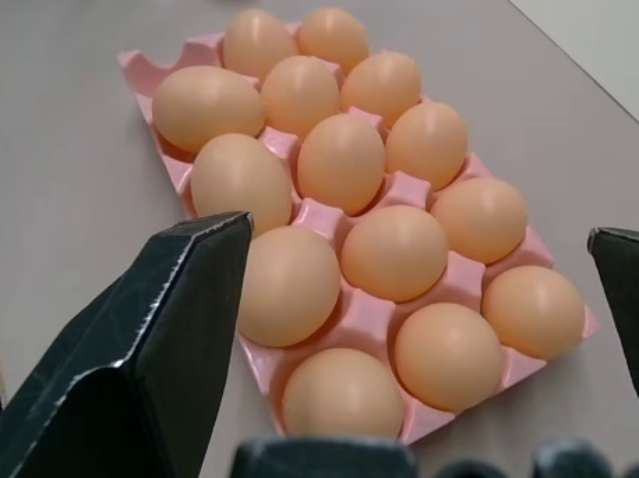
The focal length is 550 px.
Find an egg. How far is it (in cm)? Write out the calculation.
Pixel: (341, 392)
Edges: (285, 391), (401, 394)
Span in the image = sqrt((401 - 285)^2 + (394 - 391)^2) = 116 px
Physical span ≈ 4.0 cm
Distance from the camera = focal length * physical span / span in the image = 550 * 4.0 / 116 = 19.0 cm
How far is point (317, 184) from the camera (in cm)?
24.6
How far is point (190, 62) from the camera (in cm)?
30.0
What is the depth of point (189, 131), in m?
0.247
